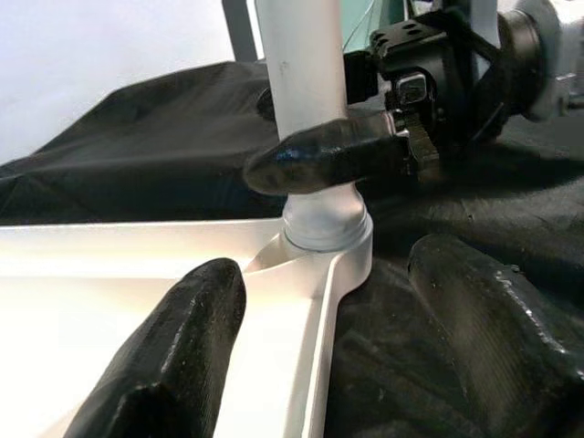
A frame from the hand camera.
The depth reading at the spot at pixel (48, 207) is 364 mm.
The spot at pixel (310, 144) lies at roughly 166 mm from the camera.
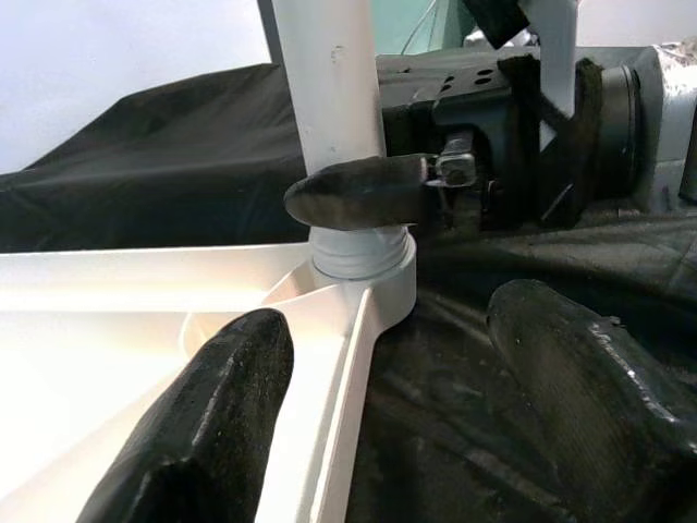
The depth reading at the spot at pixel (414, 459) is 184 mm.
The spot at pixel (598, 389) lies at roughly 65 mm from the camera.
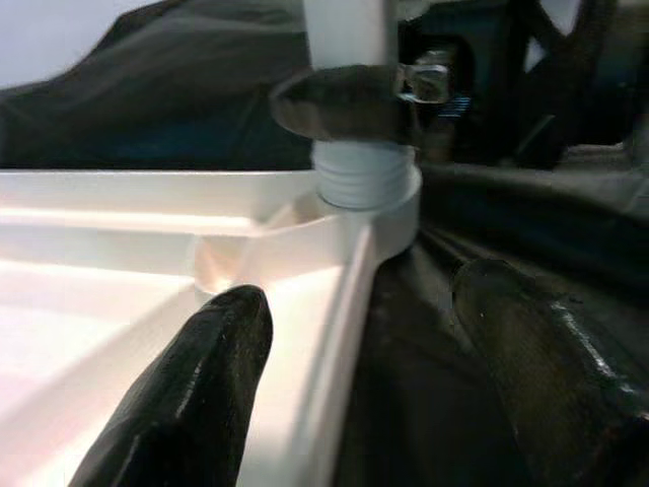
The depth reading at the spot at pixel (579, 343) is 65 mm.
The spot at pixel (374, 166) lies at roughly 196 mm from the camera.
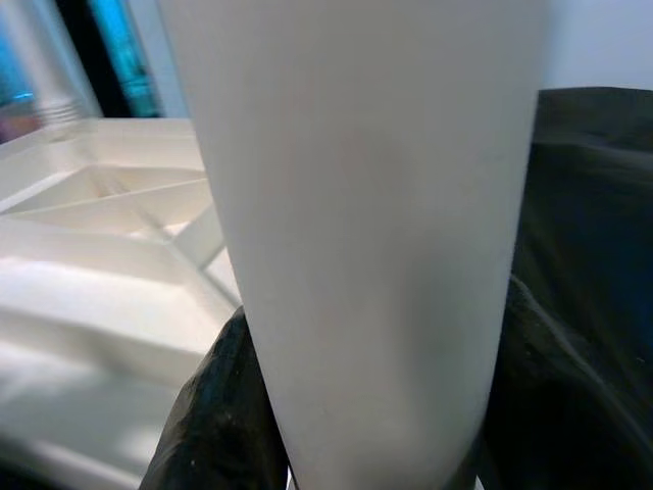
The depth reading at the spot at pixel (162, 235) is 290 mm.
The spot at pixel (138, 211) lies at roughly 295 mm from the camera.
